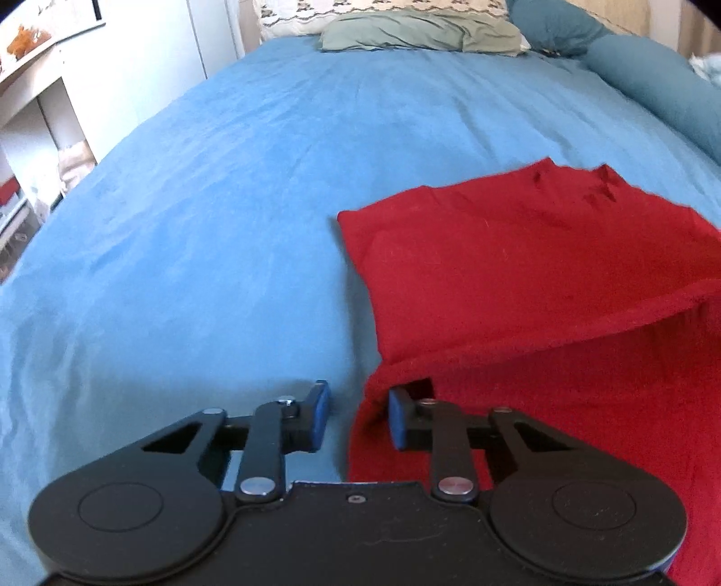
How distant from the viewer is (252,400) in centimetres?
15.0

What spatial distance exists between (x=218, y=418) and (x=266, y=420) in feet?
0.051

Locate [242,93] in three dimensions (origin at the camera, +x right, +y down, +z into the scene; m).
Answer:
(-0.214, -0.403, 0.481)

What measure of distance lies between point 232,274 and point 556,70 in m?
0.975

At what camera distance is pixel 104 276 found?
212 mm

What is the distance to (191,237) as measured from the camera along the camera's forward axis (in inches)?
9.12

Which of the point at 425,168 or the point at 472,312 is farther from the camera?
the point at 425,168

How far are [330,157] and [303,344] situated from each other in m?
0.207

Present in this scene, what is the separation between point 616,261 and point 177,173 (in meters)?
0.417

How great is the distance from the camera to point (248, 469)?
0.066 metres

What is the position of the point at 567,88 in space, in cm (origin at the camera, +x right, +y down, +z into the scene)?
(45.1, -49.5, 49.3)

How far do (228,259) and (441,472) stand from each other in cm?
19.6

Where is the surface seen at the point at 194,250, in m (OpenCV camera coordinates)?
(-0.123, -0.048, 0.222)

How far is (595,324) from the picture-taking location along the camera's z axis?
0.143 metres

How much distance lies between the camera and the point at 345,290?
0.190 metres

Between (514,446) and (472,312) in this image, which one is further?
(472,312)

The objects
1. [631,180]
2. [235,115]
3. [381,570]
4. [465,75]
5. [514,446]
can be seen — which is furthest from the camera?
[465,75]

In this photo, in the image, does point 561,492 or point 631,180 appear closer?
point 561,492

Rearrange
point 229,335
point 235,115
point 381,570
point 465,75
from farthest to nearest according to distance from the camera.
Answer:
1. point 465,75
2. point 235,115
3. point 229,335
4. point 381,570

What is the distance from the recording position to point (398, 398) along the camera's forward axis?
0.114m

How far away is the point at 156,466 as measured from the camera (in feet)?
0.198

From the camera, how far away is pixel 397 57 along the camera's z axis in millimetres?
626

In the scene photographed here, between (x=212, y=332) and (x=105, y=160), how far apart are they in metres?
0.438
